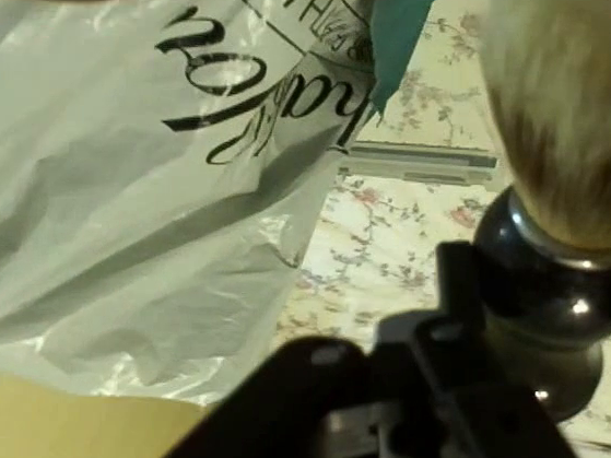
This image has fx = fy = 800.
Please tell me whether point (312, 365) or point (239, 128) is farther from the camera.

point (239, 128)

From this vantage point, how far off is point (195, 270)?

about 34.2cm

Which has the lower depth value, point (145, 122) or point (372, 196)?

point (145, 122)

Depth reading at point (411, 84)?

about 74.4cm

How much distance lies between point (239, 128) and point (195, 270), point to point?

about 8.3cm

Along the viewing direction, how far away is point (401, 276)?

about 103.5cm

